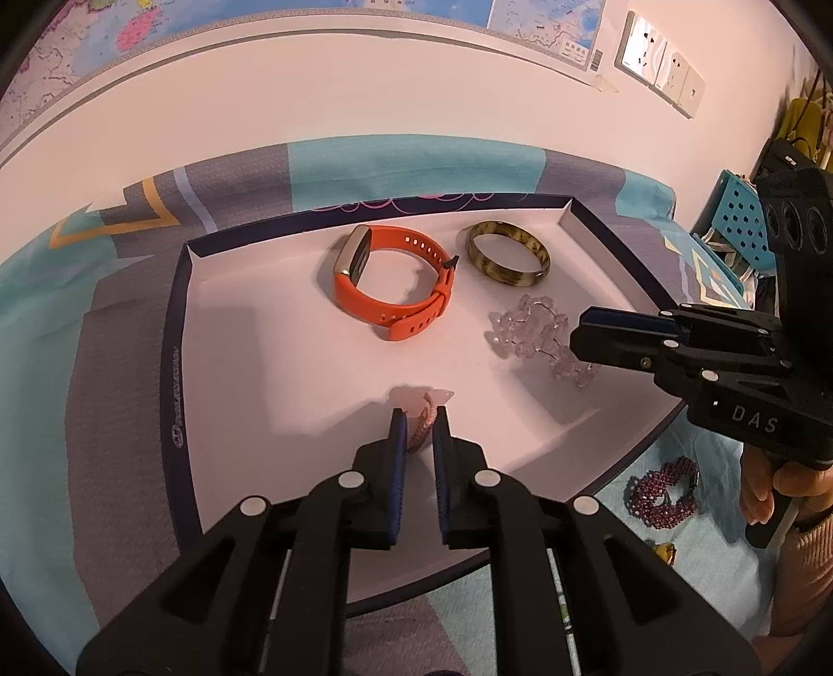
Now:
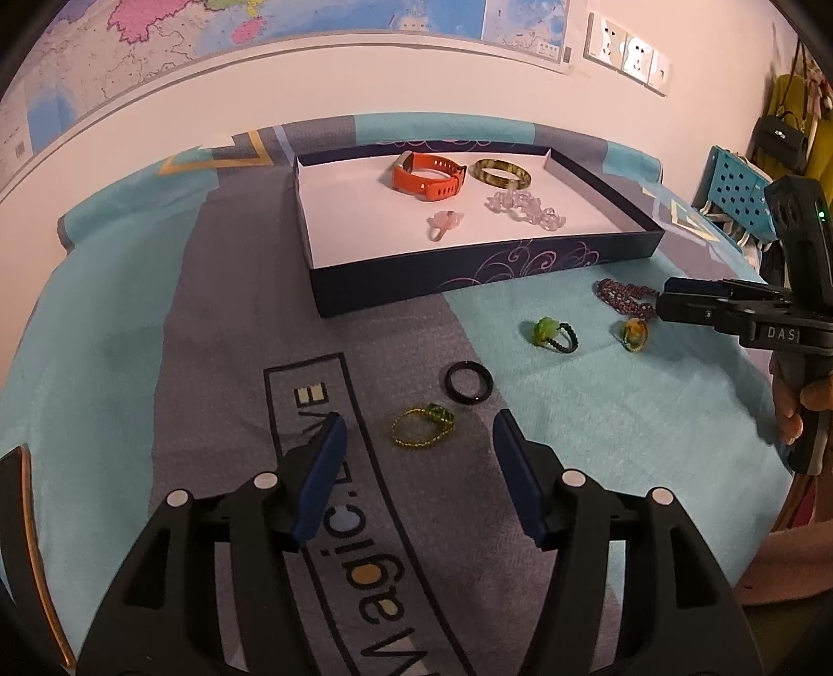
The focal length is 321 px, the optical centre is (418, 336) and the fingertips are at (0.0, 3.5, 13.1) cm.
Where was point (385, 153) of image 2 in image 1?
[326, 224]
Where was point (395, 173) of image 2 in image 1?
[338, 284]
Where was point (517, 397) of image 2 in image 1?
out of view
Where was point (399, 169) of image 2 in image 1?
[344, 280]
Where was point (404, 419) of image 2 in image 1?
out of view
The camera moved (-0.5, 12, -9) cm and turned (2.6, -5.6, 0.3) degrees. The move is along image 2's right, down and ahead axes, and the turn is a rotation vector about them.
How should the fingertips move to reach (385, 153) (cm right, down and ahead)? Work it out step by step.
In image 1: (326, 224)
Lens distortion: too large to triangulate
Depth: about 27.4 cm
Right of the camera: about -3.2 cm
Down from the camera: about -17.8 cm
From the fingertips = (right, down, depth) - fingertips = (-3.2, -17.8, 27.4) - (0.0, 3.5, 13.1) = (-3.2, -21.3, 14.3) cm
If I closed now, would that point be between the fingertips? no
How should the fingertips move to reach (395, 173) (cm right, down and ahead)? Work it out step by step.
In image 1: (338, 284)
Lens distortion: too large to triangulate
Depth: about 24.5 cm
Right of the camera: about -1.9 cm
Down from the camera: about -13.6 cm
From the fingertips = (right, down, depth) - fingertips = (-1.9, -13.6, 24.5) - (0.0, 3.5, 13.1) = (-1.9, -17.1, 11.4) cm
If I closed now, would that point be between the fingertips? no
